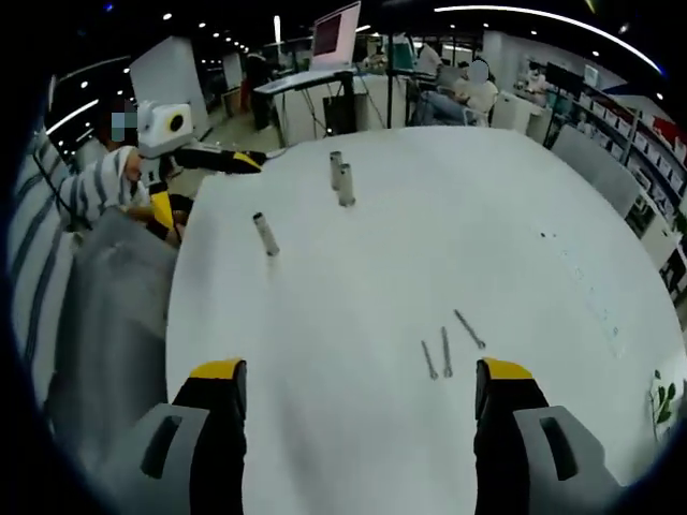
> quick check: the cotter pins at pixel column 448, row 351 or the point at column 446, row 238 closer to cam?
The cotter pins at pixel column 448, row 351.
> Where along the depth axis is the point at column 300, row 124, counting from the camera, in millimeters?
1045 mm.
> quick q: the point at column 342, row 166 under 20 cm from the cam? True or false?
False.
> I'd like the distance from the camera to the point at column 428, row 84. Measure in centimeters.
208.1 cm.
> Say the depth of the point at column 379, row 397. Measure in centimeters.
17.5 cm.
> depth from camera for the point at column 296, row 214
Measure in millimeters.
335 mm.
